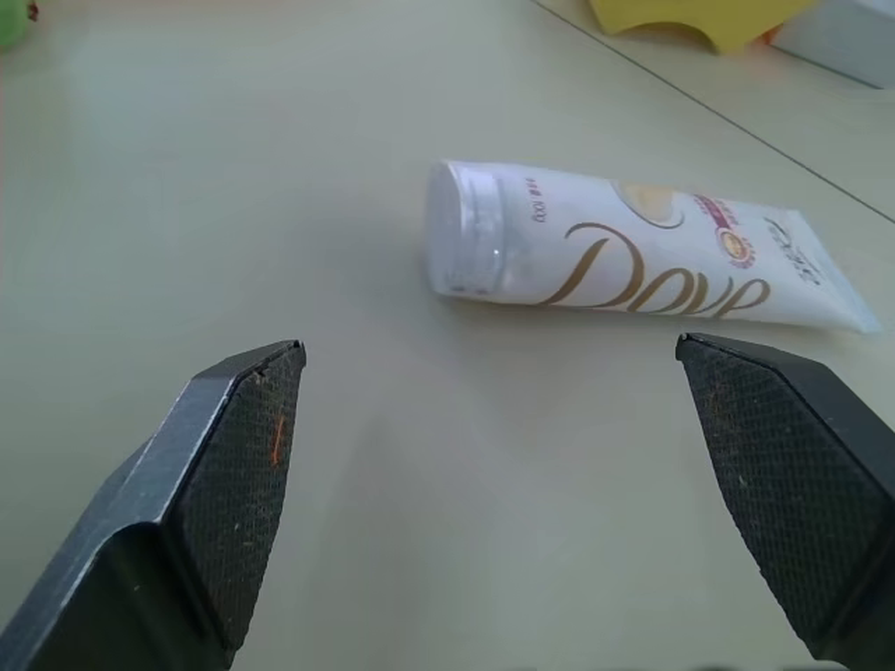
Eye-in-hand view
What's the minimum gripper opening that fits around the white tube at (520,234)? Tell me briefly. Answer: About 1.6 inches.
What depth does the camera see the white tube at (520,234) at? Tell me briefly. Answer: About 5.6 inches.
